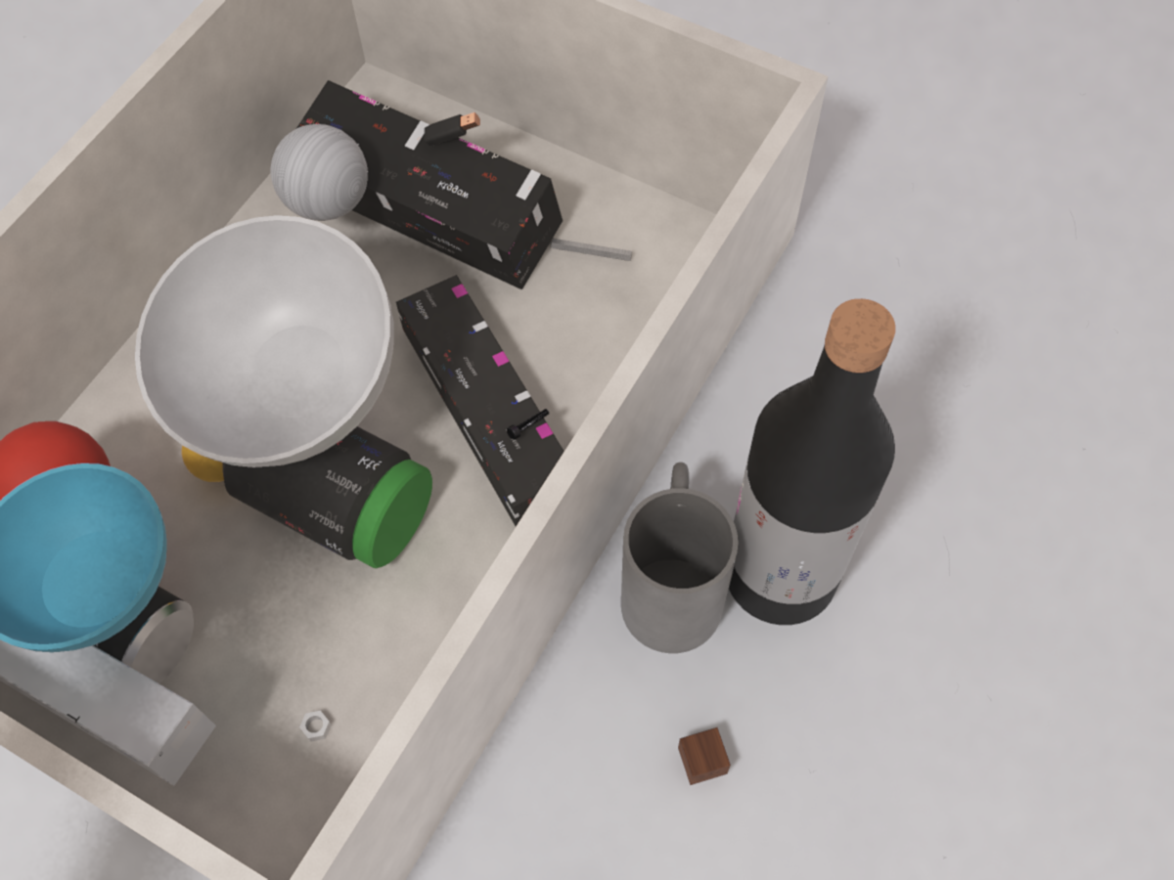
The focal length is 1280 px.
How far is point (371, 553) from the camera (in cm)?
80.5
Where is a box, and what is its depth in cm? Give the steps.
Pixel: (480, 391)
Opposite edges: (452, 416), (519, 378)
Size in pixels = sqrt((519 - 452)**2 + (416 - 378)**2) = 77 px
Actual size ~ 5.3 cm
Distance = focal length * actual size / size in pixels = 1280 * 5.3 / 77 = 88.1 cm
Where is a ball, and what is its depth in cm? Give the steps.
Pixel: (319, 172)
Opposite edges: (271, 172), (367, 172)
Size in pixels = 367 - 271 = 96 px
Actual size ~ 6.5 cm
Distance = focal length * actual size / size in pixels = 1280 * 6.5 / 96 = 86.7 cm
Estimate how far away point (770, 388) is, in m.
0.920
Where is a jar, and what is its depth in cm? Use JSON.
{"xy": [342, 497], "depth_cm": 79.5}
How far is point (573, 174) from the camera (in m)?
1.009
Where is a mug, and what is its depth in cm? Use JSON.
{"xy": [676, 556], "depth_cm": 85.0}
